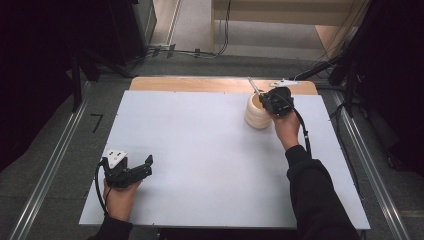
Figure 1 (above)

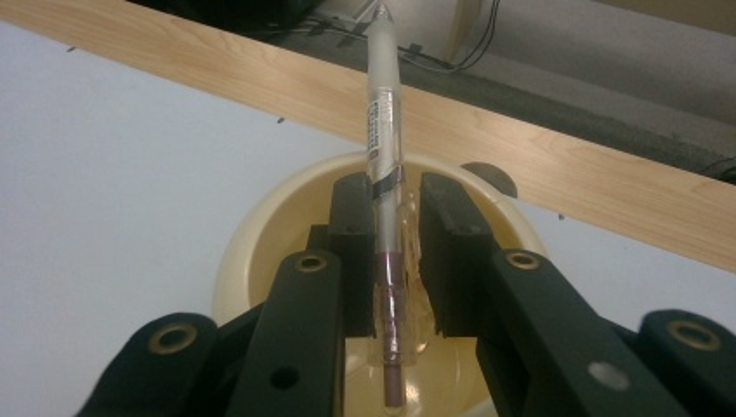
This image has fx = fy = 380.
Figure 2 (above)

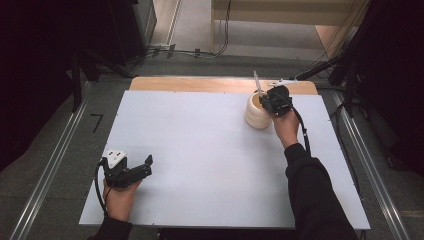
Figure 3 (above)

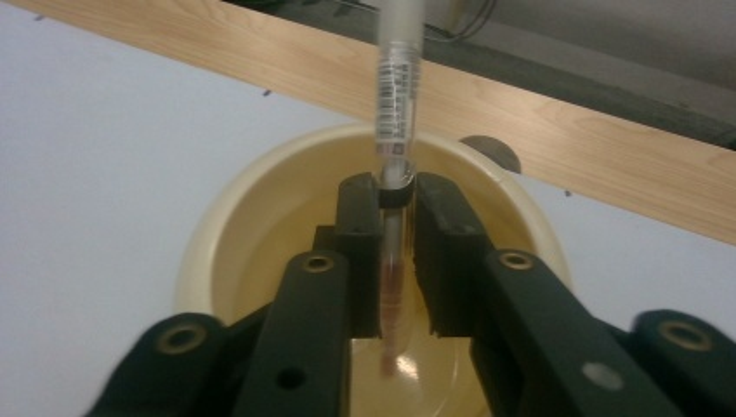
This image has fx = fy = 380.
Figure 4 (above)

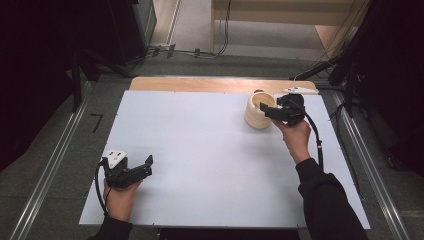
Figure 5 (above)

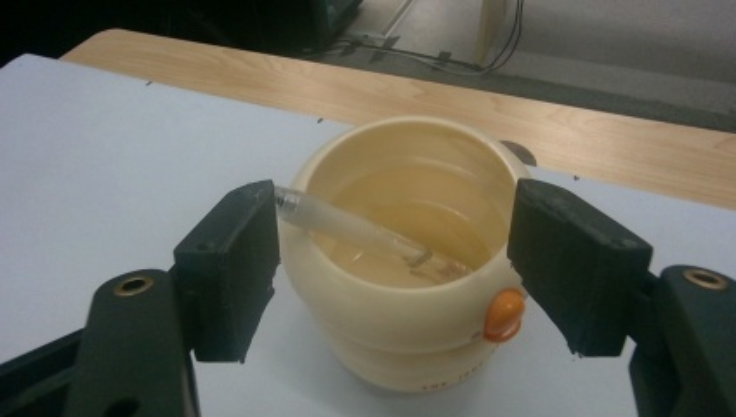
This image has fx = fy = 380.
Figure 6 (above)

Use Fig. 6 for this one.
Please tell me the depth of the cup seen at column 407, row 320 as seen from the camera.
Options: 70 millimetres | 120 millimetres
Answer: 120 millimetres
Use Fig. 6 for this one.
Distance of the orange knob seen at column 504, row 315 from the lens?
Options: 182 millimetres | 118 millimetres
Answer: 118 millimetres
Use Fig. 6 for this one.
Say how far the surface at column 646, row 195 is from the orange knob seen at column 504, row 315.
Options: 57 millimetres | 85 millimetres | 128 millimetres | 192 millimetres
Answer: 192 millimetres
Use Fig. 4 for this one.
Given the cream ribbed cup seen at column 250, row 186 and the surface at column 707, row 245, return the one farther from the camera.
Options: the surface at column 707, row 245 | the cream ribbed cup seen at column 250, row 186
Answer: the surface at column 707, row 245
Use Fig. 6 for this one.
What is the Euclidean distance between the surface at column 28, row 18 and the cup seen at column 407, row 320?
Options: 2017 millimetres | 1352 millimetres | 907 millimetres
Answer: 1352 millimetres
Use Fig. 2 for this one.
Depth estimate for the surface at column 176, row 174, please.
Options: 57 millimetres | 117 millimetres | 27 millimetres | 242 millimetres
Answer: 242 millimetres
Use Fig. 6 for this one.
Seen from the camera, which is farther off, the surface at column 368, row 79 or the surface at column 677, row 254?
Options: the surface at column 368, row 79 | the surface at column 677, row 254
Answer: the surface at column 368, row 79
